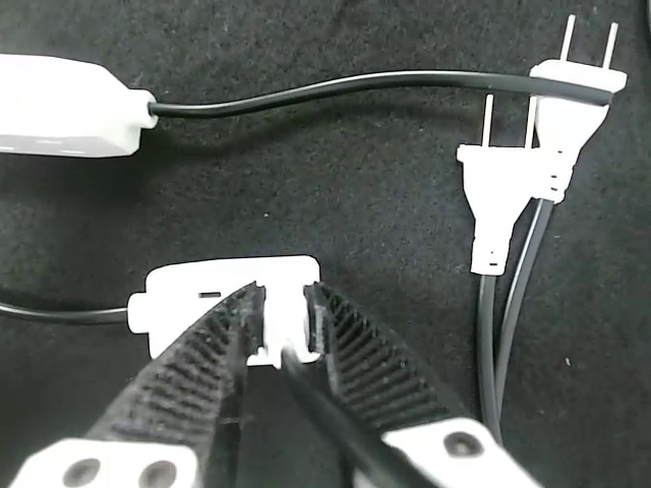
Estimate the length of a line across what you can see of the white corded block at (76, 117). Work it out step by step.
True span: about 2.4 cm
Endpoints: (74, 155), (80, 62)
Span in pixels = sqrt((80 - 74)^2 + (155 - 62)^2) = 93 px
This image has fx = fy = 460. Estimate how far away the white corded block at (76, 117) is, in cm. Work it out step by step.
Depth = focal length * true span / span in pixels = 460 * 2.4 / 93 = 11.9 cm
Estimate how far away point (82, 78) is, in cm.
11.5
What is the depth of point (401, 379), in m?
0.095
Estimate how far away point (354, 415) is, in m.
0.087
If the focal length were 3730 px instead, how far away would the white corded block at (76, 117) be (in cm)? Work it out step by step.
Depth = focal length * true span / span in pixels = 3730 * 2.4 / 93 = 96.3 cm
